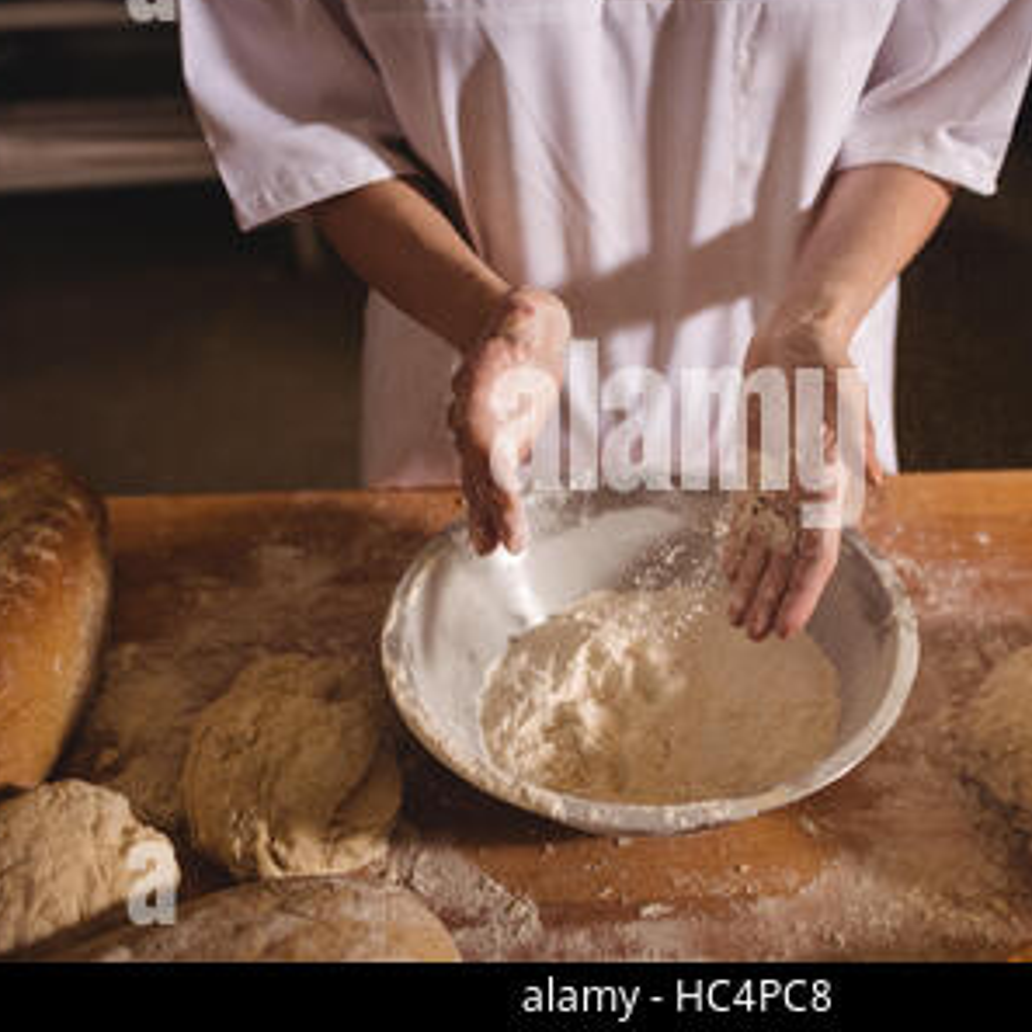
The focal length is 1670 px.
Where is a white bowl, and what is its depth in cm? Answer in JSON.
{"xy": [620, 554], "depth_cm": 99.2}
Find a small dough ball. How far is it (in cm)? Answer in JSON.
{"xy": [50, 870], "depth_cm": 79.9}
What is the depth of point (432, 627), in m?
0.92
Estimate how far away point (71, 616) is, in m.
0.90
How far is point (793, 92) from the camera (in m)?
0.96
